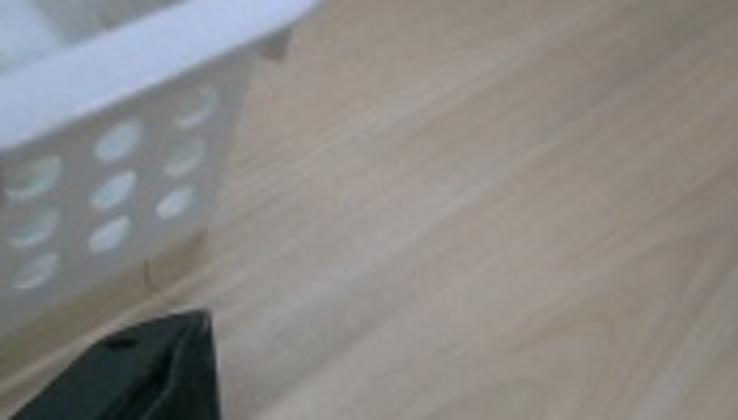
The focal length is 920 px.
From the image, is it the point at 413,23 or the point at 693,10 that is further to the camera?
the point at 693,10

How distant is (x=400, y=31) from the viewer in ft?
0.889

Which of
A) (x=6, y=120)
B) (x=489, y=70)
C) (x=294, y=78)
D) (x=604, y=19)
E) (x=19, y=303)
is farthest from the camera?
(x=604, y=19)

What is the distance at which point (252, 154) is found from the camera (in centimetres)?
23.1

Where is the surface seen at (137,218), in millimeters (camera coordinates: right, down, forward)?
(-43, 2, 185)

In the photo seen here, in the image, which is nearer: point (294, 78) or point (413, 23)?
point (294, 78)

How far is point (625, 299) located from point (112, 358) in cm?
17.5

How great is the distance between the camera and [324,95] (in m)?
0.249

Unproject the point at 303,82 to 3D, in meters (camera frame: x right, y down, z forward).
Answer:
(-0.016, -0.033, 0.250)

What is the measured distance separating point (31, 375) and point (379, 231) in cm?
8.4

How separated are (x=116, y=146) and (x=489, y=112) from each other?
0.127 metres

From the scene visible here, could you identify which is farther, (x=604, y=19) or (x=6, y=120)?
(x=604, y=19)

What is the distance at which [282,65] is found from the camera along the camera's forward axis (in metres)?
0.251

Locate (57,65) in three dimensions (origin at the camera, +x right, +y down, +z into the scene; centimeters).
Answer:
(-3.9, -1.8, 12.7)

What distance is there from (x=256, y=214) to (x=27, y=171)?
0.248 ft

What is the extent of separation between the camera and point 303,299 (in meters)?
0.212

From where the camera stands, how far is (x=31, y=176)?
153 millimetres

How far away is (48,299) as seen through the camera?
7.34 inches

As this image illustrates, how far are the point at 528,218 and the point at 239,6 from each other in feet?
0.402

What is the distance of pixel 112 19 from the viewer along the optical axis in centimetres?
21.0

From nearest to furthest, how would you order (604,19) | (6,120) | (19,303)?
(6,120), (19,303), (604,19)

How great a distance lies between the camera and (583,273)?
23.7cm

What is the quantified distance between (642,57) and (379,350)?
0.481ft
